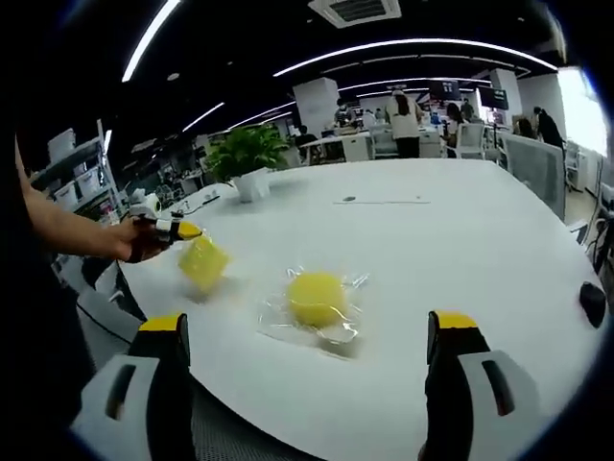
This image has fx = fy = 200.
Looking from the camera, how much further away is the white tabletop at <460, 250> than the yellow round silicone block at <318, 297>? Measure in centimeters. A rough figure will do. -> 4
Estimate depth: the yellow square silicone block at <203, 262>. Measure in centimeters. A rough figure will do. -> 36
Estimate the camera's range to pixel <217, 324>. Measure in centimeters. A rough figure will do. -> 29
